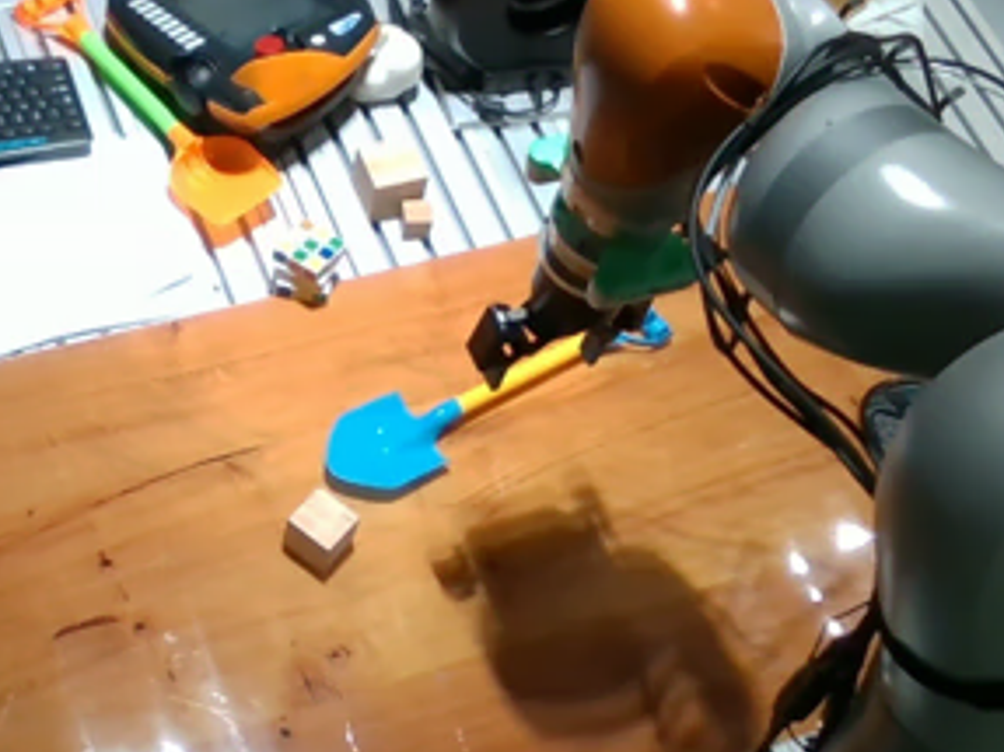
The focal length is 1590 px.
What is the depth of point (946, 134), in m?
0.842
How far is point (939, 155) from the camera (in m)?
0.826
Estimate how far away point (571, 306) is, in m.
1.201
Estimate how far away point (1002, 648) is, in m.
0.756
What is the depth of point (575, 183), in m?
1.094
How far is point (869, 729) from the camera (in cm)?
89.4
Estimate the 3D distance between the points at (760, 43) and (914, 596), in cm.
38.2
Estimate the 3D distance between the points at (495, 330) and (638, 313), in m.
0.129
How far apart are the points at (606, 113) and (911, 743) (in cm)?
43.0
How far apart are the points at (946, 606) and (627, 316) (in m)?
0.599
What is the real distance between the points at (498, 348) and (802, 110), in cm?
40.1
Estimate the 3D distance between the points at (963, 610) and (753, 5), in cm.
42.0
